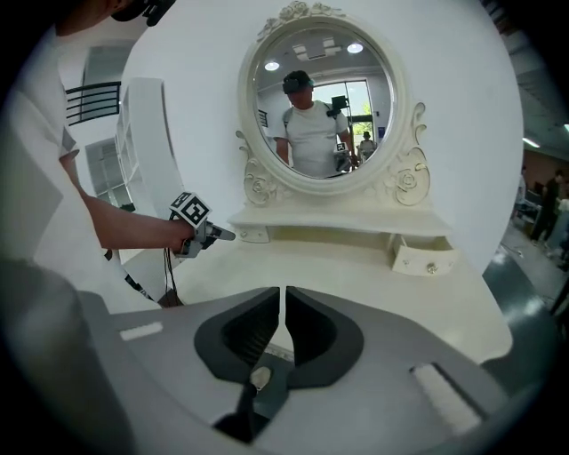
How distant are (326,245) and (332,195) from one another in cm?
17.2

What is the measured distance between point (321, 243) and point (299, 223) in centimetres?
11.8

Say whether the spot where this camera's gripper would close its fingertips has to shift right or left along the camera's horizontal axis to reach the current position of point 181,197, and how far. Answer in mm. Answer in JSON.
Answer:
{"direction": "left", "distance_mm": 255}

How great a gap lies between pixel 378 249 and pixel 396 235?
0.069m

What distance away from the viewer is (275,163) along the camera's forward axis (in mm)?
450

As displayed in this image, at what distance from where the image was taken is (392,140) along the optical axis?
29.8 centimetres

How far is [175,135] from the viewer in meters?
0.685

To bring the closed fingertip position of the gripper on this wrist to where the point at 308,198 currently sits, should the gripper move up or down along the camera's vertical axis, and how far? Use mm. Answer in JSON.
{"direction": "up", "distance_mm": 152}

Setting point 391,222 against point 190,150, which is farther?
point 190,150

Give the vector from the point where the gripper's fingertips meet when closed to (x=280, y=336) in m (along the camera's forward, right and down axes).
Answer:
(0.115, 0.000, 0.166)

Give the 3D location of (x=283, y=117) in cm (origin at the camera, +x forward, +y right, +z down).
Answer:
(41.7, -0.4, -39.9)

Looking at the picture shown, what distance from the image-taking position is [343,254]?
39.0 centimetres

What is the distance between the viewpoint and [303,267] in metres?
0.381

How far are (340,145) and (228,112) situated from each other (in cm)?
47.8

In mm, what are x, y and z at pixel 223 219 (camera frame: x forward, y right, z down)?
(792, -377, -37)

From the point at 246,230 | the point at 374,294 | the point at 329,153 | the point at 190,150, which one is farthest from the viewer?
the point at 190,150

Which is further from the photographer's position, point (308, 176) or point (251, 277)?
point (308, 176)

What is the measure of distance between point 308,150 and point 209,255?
0.564m

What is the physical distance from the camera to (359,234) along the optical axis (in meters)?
0.454

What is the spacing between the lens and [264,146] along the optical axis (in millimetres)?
444

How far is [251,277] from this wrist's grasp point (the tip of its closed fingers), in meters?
0.304

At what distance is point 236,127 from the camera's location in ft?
1.514

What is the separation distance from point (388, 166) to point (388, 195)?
9.5cm

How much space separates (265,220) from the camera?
45.5 centimetres

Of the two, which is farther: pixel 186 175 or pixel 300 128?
pixel 186 175

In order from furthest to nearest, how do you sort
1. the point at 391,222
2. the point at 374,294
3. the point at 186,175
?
the point at 186,175 > the point at 391,222 > the point at 374,294

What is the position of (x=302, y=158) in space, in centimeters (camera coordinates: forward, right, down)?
(46.1, 6.8, -24.8)
